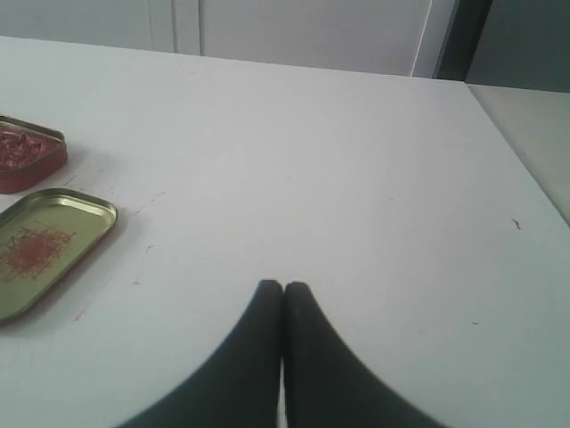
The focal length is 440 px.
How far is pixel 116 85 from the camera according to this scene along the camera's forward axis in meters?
0.595

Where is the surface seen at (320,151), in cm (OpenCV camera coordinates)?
(4.1, -5.0, 49.8)

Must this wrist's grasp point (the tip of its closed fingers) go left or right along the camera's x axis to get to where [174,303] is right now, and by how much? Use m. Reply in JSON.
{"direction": "left", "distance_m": 0.077}

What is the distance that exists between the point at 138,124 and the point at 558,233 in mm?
452

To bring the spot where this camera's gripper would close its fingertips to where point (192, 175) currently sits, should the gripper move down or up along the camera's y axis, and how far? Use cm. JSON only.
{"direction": "up", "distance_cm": 5.2}

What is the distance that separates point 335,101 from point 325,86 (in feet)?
0.172

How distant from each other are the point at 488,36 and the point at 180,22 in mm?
600

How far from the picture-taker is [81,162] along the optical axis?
44.2cm

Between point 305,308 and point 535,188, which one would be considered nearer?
point 305,308

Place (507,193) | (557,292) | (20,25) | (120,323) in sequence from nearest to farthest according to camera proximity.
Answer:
(120,323) < (557,292) < (507,193) < (20,25)

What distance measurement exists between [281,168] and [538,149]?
0.326 meters

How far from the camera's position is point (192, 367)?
274mm

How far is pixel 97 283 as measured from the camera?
1.052ft

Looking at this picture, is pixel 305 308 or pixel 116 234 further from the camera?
pixel 116 234

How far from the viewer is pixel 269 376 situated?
81 mm

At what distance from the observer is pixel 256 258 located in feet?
1.161

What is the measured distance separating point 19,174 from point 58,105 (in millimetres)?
176

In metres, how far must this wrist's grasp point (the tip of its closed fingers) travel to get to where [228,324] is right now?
0.193

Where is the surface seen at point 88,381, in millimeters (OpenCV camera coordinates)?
(-115, 110, 262)

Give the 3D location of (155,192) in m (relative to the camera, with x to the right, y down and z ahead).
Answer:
(-0.120, -0.003, 0.413)

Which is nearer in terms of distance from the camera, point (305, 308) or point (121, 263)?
point (305, 308)

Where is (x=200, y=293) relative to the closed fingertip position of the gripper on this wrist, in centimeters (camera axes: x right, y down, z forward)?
(-6.0, 4.0, 20.0)

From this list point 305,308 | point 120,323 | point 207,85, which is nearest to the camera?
point 305,308

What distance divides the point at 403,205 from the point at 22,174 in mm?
350

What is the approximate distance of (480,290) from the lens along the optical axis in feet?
1.130

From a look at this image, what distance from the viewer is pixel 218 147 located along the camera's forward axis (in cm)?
48.6

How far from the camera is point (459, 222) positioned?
0.411 meters
